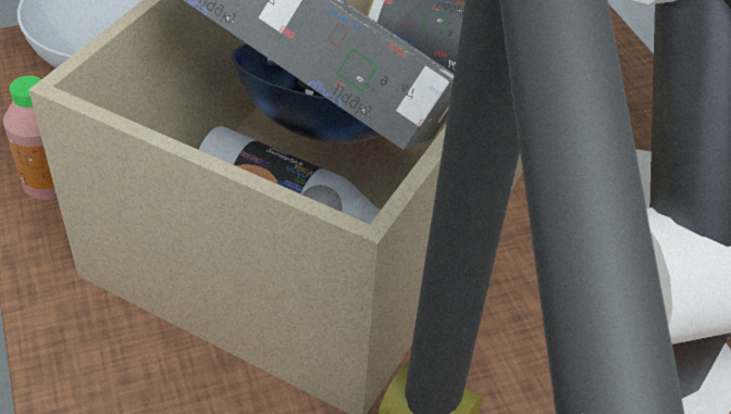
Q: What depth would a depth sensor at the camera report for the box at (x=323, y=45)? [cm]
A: About 67.5 centimetres.
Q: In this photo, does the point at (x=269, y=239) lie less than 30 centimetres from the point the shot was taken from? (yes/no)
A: No.
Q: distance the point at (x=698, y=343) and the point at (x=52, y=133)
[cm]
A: About 51.9 centimetres.
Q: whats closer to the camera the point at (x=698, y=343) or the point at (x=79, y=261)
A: The point at (x=698, y=343).
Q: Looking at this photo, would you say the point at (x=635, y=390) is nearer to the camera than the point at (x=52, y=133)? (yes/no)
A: Yes.
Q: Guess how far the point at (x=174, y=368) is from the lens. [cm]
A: About 82.4 centimetres.
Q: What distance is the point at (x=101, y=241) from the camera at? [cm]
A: About 82.5 centimetres.
